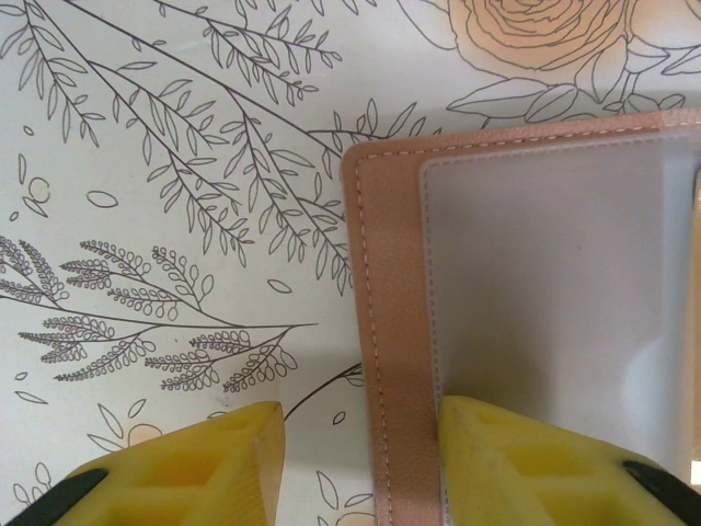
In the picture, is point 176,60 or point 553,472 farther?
point 176,60

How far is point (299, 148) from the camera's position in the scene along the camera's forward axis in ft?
0.30

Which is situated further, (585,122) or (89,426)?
(89,426)

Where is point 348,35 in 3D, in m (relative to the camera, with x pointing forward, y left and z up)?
(0.088, 0.001, 0.048)

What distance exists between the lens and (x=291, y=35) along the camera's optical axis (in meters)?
0.09

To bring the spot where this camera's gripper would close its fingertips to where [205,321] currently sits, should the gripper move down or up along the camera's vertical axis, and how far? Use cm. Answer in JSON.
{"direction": "up", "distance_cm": 2.1}

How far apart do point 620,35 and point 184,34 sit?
0.294ft

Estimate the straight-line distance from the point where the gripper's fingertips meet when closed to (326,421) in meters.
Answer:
0.01

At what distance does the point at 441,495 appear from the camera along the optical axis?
9.8 centimetres

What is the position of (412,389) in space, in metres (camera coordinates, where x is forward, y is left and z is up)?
(0.094, -0.013, -0.028)

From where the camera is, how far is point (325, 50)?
0.293 feet

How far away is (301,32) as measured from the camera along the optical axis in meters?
0.09

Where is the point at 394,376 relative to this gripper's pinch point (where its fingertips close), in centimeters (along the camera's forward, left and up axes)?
(0.1, -0.7, 0.9)

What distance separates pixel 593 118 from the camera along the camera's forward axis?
0.263 feet

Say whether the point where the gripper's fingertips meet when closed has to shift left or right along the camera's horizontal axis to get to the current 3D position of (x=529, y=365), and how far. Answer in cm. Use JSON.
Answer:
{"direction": "right", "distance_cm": 3.5}

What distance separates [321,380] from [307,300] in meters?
0.02

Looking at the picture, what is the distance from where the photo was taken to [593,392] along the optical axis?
0.09m

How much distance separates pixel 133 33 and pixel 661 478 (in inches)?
5.03

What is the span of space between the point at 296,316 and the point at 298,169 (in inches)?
1.30

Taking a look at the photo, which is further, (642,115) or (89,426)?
(89,426)

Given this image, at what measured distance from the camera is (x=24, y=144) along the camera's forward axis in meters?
0.10

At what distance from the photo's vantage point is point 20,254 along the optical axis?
0.345 ft

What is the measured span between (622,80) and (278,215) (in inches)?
2.96

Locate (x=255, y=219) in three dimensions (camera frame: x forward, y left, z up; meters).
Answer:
(0.096, 0.022, 0.010)

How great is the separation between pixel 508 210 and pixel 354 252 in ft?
0.11
